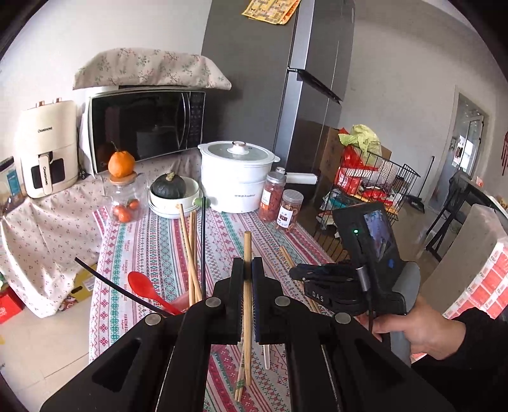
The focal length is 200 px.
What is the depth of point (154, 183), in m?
0.527
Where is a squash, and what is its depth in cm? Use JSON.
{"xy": [168, 186], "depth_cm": 52.2}
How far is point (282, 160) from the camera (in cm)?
81.1
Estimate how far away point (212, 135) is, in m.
0.989
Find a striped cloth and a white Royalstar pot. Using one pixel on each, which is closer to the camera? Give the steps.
Striped cloth: at (149, 246), depth: about 44.9 cm
White Royalstar pot: at (235, 169), depth: about 52.8 cm
Depths: 44.9 < 52.8
Closer: striped cloth
